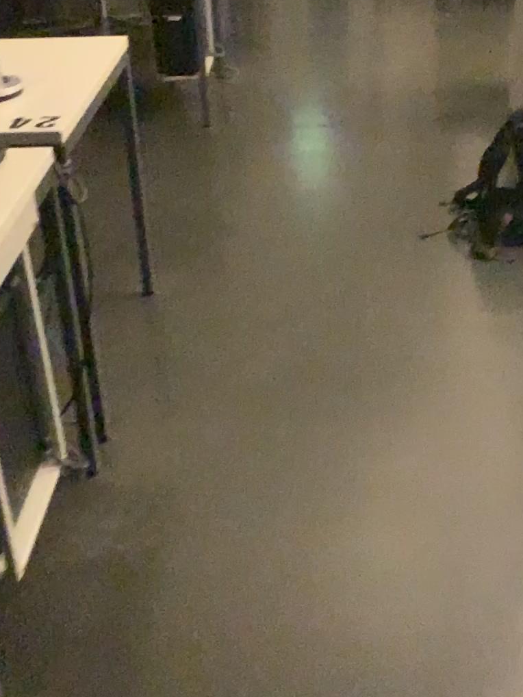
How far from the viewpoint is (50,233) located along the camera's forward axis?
2.22m

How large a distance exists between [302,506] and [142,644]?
489 millimetres

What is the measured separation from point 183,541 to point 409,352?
91 centimetres

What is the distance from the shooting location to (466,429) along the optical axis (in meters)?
2.47

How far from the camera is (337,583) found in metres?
2.04

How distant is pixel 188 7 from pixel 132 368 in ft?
7.79

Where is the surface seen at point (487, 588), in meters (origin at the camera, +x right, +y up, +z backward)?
(0.42, -0.45, -2.00)

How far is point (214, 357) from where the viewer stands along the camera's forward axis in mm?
2821

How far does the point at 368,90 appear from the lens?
4.93 metres

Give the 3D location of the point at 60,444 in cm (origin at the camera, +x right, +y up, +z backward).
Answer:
(-43, -21, -234)

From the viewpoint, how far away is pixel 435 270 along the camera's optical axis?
10.5 ft

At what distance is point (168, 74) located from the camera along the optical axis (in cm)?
469

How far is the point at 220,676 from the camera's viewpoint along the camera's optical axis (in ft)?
6.06

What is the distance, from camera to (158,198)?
12.7 feet

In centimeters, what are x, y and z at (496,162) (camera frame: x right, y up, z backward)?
(72, 57, -328)
